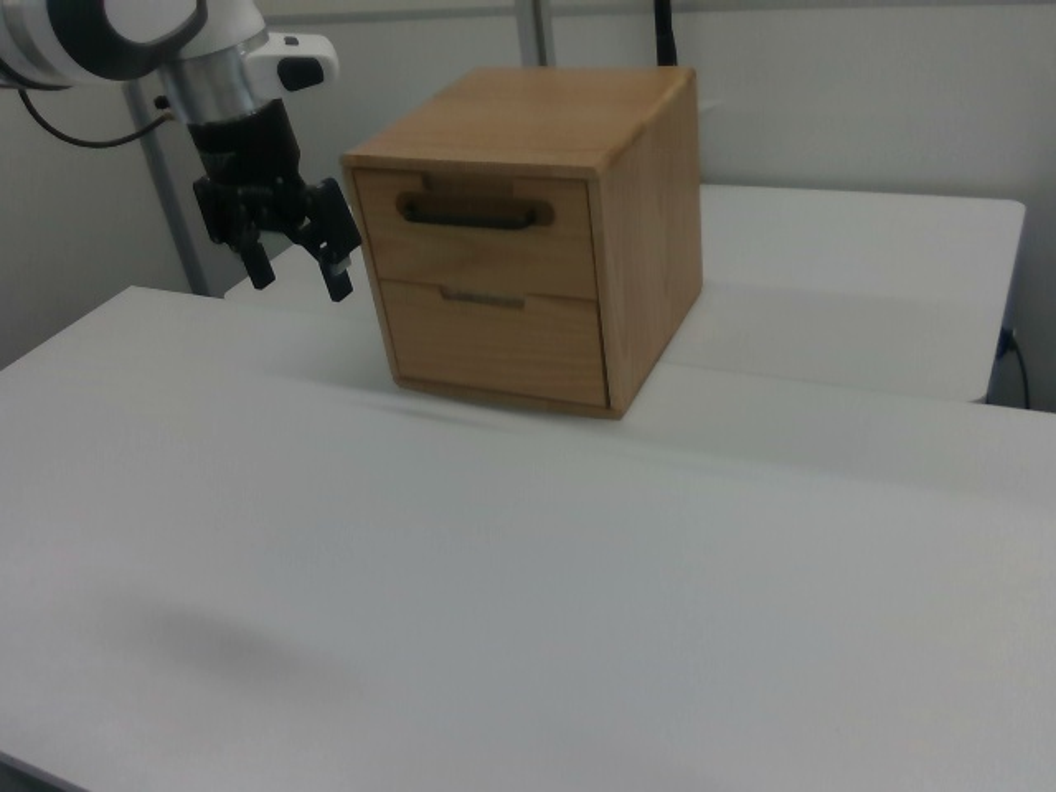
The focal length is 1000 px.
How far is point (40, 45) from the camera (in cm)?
62.4
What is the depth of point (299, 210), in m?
0.797
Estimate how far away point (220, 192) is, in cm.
83.7
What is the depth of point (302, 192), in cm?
78.4
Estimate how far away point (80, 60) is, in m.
0.624
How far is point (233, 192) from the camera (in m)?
0.817
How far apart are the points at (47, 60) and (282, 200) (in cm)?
20.1
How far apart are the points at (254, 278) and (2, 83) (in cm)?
25.0
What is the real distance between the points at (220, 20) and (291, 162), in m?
0.117
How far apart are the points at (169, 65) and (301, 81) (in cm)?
9.2
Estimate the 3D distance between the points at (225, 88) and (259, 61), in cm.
3.2
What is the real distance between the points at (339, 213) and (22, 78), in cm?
23.4
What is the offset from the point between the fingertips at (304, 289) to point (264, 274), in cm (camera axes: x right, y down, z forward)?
-3.9, -1.5, 1.7
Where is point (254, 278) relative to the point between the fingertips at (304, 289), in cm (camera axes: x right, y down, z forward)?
-4.5, -1.1, 0.8
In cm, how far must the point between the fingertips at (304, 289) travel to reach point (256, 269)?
4.8
